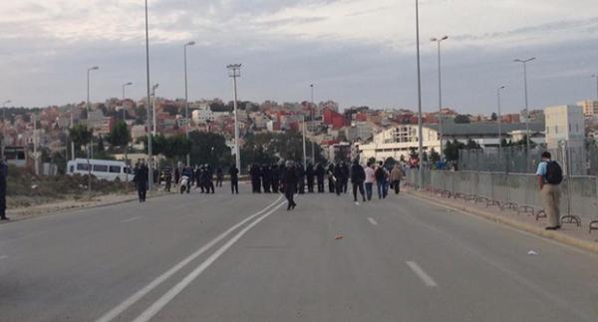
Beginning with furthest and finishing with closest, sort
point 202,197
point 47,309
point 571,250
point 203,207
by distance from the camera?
point 202,197 → point 203,207 → point 571,250 → point 47,309

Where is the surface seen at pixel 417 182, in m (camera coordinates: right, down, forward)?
(6.89, 1.28, 48.47)

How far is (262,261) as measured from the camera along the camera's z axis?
14.0 metres

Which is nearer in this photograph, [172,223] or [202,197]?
[172,223]

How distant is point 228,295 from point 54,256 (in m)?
5.99

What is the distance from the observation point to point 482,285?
11219 millimetres

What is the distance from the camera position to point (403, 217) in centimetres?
2502

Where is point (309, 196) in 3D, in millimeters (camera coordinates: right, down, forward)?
(512, 1754, 40625)

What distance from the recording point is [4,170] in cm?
2603

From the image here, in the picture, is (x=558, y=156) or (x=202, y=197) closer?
(x=558, y=156)

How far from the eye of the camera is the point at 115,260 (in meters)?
14.4

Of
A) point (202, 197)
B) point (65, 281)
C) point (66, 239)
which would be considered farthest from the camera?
point (202, 197)

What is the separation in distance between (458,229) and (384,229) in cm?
185

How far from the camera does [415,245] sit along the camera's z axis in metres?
16.6

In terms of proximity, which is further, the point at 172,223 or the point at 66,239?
the point at 172,223

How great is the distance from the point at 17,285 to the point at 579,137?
24.1 metres

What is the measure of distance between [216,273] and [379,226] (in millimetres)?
9586

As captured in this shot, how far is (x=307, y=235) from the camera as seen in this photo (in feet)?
61.8

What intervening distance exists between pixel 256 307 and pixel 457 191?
1097 inches

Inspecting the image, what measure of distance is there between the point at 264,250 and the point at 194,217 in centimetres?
1026

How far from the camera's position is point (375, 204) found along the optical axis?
1280 inches

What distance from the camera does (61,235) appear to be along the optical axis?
65.9ft

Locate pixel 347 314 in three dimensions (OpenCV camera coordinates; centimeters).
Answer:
(53, 169, 915)
